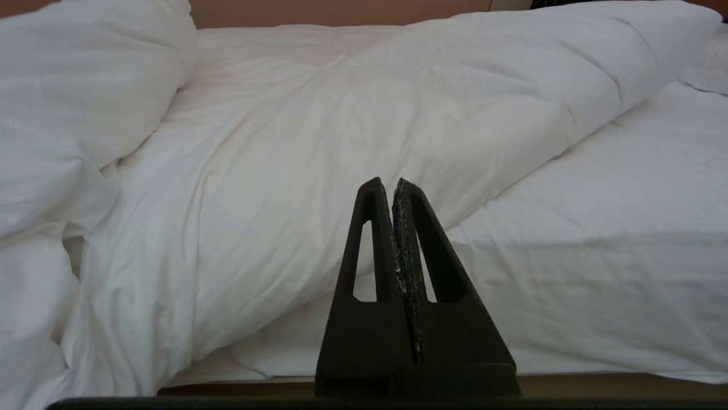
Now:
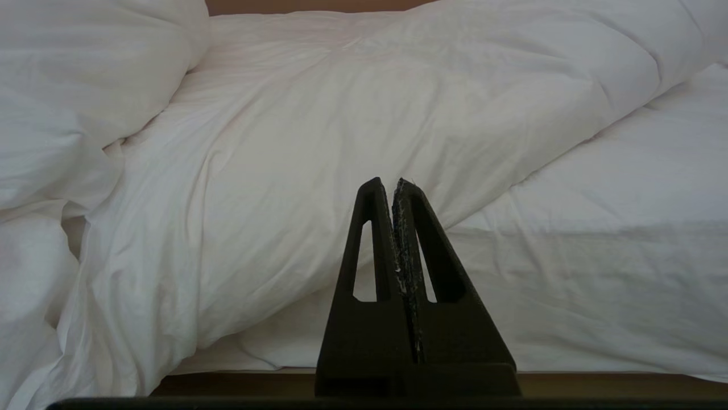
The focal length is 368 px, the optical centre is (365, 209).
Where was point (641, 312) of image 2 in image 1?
[606, 316]
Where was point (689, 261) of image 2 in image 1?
[646, 269]
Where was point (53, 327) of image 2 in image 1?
[57, 343]
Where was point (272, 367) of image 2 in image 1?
[263, 376]
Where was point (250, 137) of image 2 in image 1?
[241, 159]
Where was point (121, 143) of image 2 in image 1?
[117, 164]
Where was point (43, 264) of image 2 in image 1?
[47, 284]
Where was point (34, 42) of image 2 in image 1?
[34, 70]
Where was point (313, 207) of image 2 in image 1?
[302, 225]
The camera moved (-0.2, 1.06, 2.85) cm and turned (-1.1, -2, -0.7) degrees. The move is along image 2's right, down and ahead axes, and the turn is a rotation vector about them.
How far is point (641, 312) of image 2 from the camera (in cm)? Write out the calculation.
In image 1: (606, 316)
Lens distortion: small
Corrected for the turn = (606, 316) rotated by (1.1, 2, 0.7) degrees = (622, 314)
Disparity in x = 622 - 641 = -19 px
Pixels from centre = 622 - 365 = 257 px
Depth = (focal length * move right - pixels from centre * move ahead) / disparity = (368 * (-0.2) - 257 * 2.85) / (-19) = (-73.6 - 732.45) / (-19) = -806.05 / (-19) = 42.4 cm
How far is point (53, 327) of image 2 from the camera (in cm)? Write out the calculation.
In image 1: (57, 343)
Lens distortion: small
Corrected for the turn = (57, 343) rotated by (1.1, 2, 0.7) degrees = (79, 328)
Disparity in x = 79 - 53 = 26 px
Pixels from centre = 79 - 365 = -286 px
Depth = (focal length * move right - pixels from centre * move ahead) / disparity = (368 * (-0.2) - (-286) * 2.85) / 26 = (-73.6 - (-815.1)) / 26 = 741.5 / 26 = 28.5 cm
